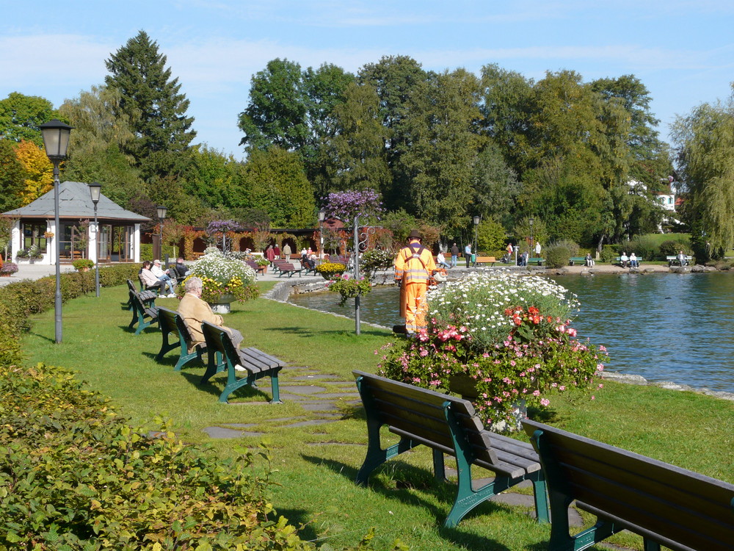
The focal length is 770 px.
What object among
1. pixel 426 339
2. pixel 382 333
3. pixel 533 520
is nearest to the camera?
pixel 533 520

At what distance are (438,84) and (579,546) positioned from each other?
61.2 m

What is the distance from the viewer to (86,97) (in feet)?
204

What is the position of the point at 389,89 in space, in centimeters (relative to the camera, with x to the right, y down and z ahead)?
(203, -1687, 6938)

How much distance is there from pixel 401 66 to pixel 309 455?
2660 inches

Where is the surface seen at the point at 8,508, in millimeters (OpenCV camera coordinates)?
(-1286, 833, 2744)

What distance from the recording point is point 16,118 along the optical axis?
69688 mm

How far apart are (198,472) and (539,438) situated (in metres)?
1.56

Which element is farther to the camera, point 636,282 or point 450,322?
point 636,282

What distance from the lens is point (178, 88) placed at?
67688 mm

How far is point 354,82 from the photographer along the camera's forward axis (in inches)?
2709

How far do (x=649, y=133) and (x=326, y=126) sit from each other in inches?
1188

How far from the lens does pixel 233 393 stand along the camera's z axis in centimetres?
870

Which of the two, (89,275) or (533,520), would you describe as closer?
(533,520)

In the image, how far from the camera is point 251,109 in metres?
74.6

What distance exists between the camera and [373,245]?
3897 cm

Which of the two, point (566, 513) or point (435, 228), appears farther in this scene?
point (435, 228)

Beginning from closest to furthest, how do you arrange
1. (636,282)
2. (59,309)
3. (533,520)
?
1. (533,520)
2. (59,309)
3. (636,282)

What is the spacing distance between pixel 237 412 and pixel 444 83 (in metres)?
56.5

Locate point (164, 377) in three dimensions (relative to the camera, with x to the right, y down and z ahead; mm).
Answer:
(-2521, 1272, 9508)

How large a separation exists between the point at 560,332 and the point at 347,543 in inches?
136

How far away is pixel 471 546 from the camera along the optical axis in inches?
160

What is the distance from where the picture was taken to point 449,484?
203 inches
